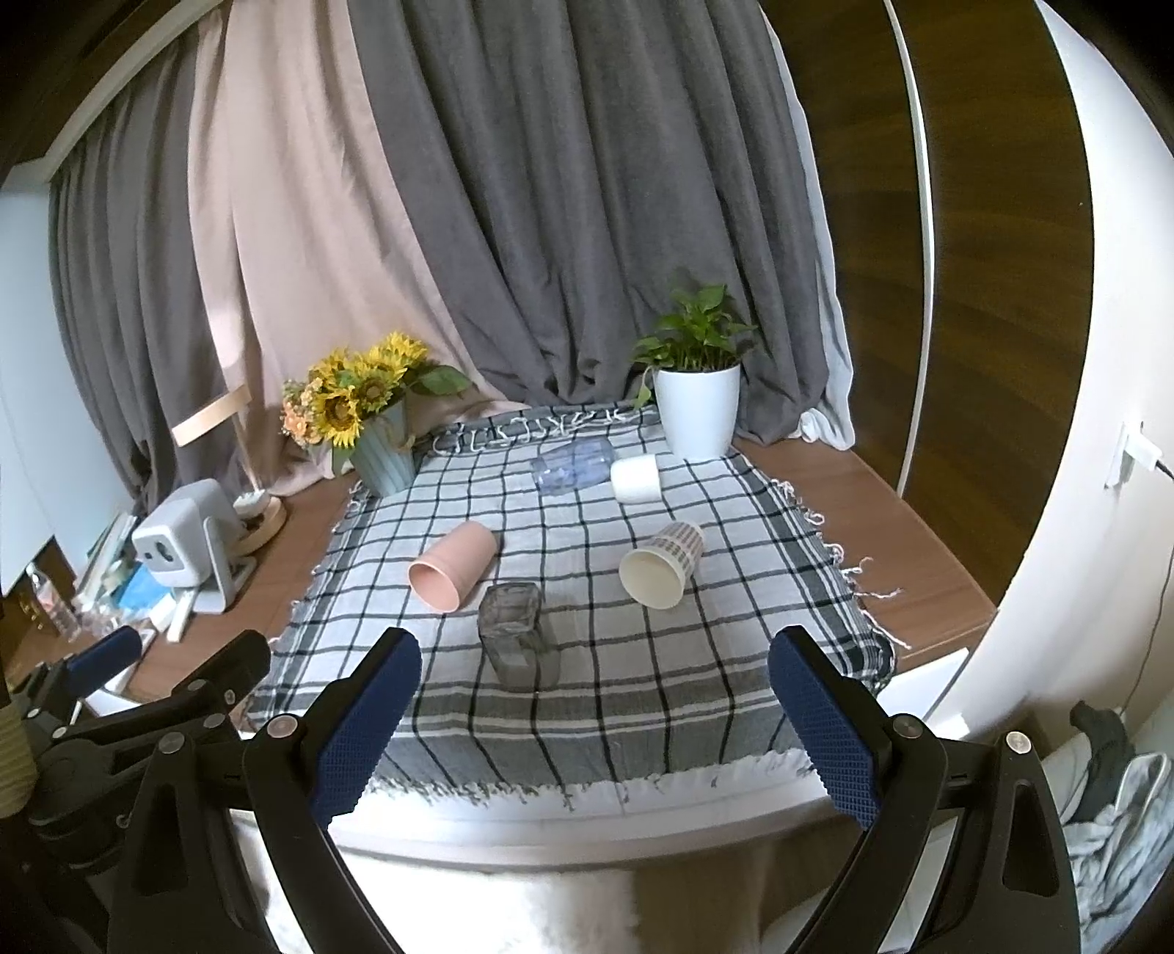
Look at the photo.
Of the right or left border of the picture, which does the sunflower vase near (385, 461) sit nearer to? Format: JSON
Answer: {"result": "left"}
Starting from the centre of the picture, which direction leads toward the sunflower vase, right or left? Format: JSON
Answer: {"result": "left"}
